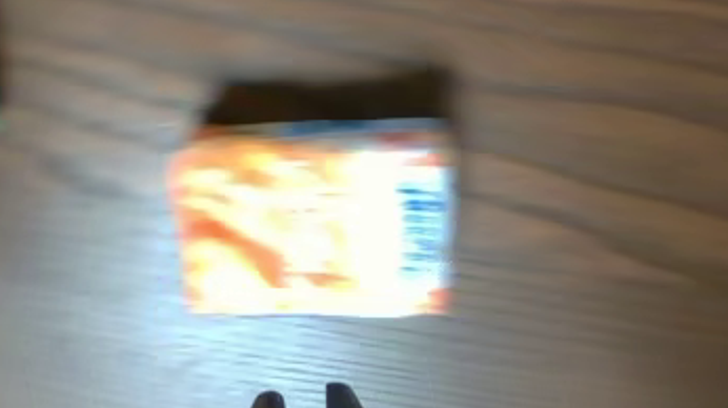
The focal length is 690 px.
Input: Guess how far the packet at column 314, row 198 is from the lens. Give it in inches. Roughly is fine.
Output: That's 7 in.
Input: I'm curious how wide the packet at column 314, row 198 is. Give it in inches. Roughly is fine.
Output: I'd estimate 2 in.
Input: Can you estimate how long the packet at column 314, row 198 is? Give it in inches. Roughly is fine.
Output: 3 in.
